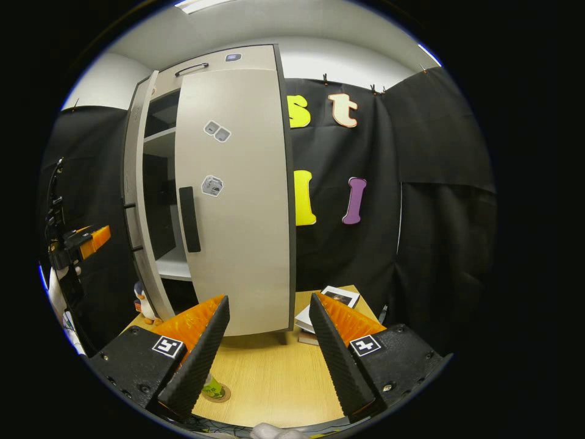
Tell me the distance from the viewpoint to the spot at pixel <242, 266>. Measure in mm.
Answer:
355 millimetres
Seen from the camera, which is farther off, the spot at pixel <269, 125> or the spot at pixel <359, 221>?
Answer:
the spot at pixel <359, 221>
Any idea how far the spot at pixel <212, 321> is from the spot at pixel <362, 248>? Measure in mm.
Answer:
1119 millimetres
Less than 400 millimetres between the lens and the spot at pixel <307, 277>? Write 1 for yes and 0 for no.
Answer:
0
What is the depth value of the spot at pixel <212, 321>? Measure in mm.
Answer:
96 millimetres
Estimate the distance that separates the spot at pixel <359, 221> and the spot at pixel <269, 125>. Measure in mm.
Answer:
889 millimetres
